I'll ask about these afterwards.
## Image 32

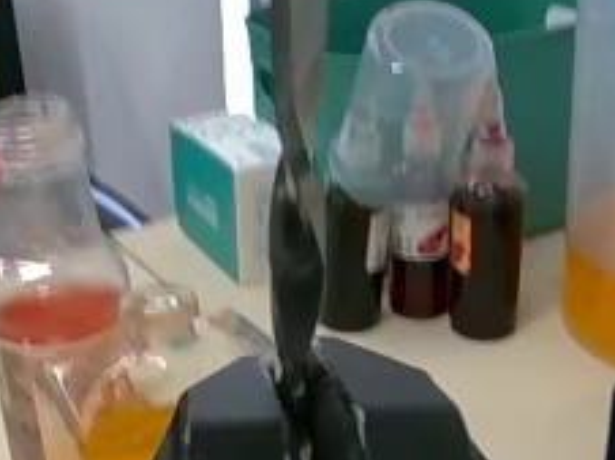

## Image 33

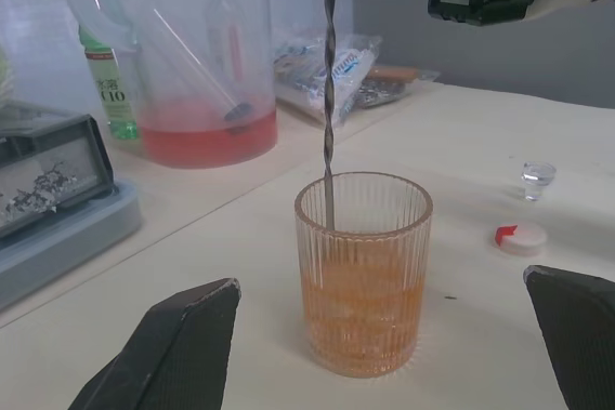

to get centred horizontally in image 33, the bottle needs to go right.
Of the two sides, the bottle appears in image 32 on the right.
